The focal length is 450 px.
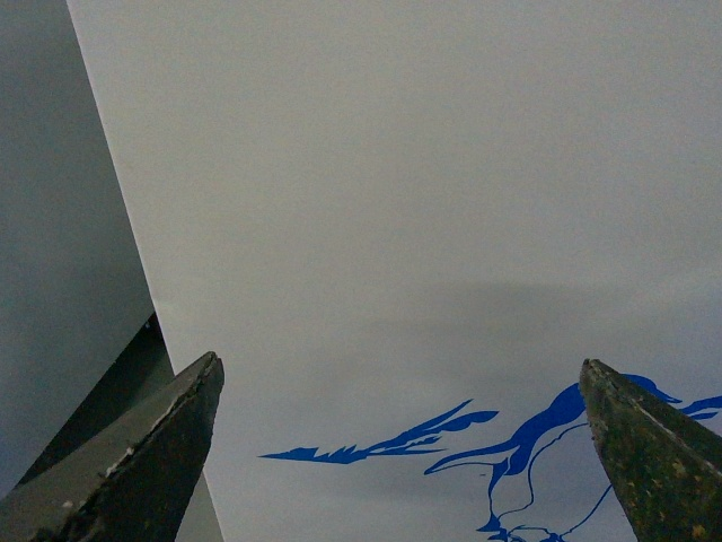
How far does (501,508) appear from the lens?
0.241 metres

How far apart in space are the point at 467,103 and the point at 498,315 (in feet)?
0.277

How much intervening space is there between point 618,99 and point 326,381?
0.518 ft

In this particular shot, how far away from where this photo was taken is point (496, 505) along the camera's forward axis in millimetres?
240

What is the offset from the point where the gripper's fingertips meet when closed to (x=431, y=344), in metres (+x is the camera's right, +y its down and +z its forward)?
(0.021, 0.007, 0.092)

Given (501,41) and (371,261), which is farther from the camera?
(371,261)

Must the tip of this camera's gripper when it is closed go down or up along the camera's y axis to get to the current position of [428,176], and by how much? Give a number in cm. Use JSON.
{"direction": "up", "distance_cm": 5.7}

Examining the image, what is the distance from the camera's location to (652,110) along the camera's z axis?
0.143 m

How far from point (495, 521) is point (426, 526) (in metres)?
0.038

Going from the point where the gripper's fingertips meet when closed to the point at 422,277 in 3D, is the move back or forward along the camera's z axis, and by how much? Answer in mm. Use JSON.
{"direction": "forward", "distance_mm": 77}

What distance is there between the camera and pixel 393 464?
231 millimetres

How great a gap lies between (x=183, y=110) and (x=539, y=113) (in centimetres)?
11.9

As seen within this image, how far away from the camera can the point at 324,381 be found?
20.9cm

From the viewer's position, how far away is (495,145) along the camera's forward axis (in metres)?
0.151

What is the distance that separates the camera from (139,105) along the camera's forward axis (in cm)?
15.3

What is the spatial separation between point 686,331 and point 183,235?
206mm

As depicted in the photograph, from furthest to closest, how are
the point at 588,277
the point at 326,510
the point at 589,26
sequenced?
the point at 326,510
the point at 588,277
the point at 589,26

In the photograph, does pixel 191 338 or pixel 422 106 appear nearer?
pixel 422 106

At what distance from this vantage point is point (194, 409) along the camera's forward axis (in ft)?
0.281

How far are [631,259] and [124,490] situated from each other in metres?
0.175

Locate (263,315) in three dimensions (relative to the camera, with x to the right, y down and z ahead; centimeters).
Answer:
(-4.2, 1.6, 19.4)

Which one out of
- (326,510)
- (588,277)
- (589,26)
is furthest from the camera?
(326,510)

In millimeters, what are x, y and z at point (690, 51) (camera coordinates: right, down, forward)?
(99, -68, 135)

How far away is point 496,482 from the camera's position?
231 millimetres

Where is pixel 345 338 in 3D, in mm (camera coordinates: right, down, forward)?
(-7, 26, 196)

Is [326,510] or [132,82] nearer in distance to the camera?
[132,82]

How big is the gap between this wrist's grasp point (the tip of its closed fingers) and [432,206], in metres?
0.080
